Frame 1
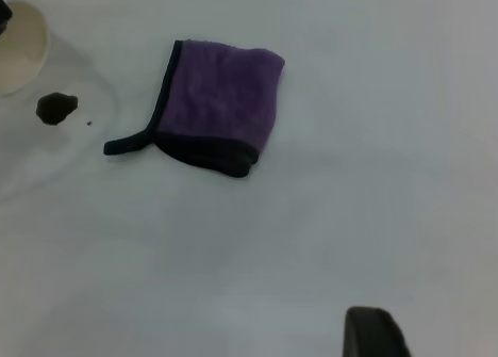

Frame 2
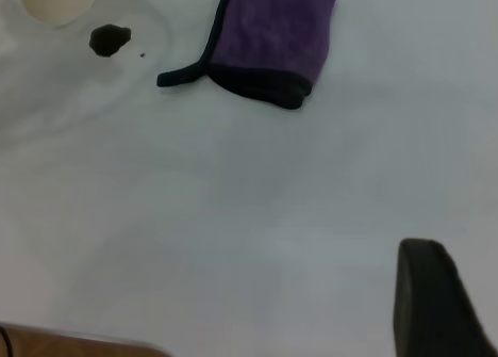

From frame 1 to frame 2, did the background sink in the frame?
no

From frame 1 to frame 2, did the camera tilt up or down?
down

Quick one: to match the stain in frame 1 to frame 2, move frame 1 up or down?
up

